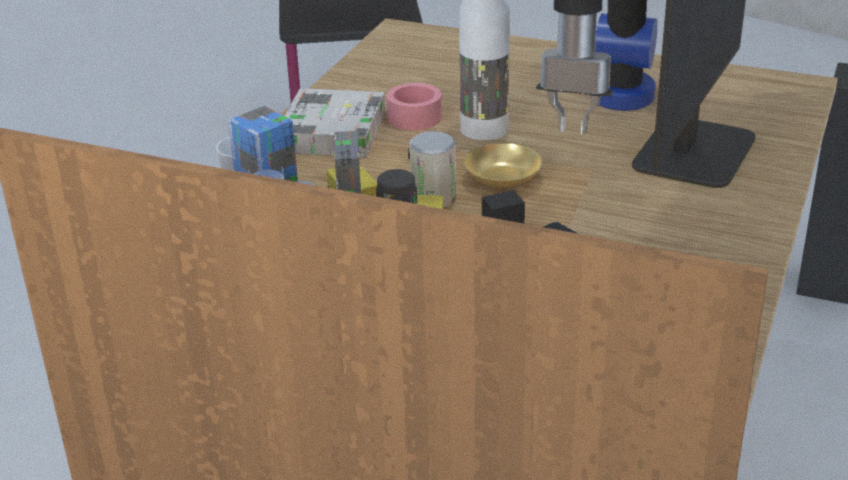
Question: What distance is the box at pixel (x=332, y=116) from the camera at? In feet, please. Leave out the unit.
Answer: 7.2

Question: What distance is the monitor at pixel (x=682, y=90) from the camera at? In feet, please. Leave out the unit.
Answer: 6.3

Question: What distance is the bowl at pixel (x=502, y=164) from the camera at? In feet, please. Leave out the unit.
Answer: 6.9

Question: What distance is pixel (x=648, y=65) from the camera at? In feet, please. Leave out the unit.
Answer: 7.3

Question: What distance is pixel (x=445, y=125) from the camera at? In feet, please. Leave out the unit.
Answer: 7.4

